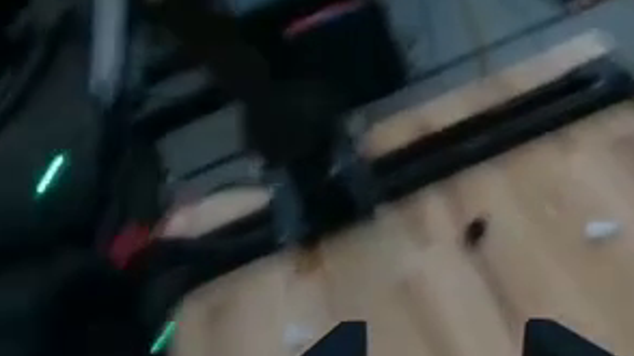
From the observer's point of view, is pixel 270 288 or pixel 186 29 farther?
pixel 270 288

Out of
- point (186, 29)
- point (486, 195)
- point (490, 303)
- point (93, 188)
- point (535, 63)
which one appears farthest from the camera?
point (535, 63)

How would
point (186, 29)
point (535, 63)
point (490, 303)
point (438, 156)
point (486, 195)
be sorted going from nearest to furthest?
point (186, 29), point (490, 303), point (486, 195), point (438, 156), point (535, 63)

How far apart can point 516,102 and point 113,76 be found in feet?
1.923

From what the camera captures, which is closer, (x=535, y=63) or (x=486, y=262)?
(x=486, y=262)

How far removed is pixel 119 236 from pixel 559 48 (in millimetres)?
765

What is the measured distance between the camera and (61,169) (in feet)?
0.977

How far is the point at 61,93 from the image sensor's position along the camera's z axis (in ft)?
1.094

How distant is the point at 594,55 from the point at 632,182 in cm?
25.0

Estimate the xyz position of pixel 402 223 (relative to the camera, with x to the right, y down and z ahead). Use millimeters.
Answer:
(92, 49, 746)

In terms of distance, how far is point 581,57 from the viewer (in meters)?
0.863

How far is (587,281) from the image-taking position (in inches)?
22.77

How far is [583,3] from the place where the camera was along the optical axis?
2835 millimetres

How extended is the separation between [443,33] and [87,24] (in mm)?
2759

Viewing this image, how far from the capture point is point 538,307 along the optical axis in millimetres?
578

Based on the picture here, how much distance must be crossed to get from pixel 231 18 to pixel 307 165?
0.223 m

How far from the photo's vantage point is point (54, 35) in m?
0.366

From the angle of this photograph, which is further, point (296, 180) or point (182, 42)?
point (296, 180)

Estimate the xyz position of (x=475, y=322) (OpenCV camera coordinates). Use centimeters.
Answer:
(13.8, 12.5, 59.2)

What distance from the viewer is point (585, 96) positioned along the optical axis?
0.780 m

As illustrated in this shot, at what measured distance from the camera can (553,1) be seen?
2897 mm

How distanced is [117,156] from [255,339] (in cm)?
41.3

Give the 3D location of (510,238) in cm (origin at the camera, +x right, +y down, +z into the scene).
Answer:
(18.6, 5.8, 66.1)
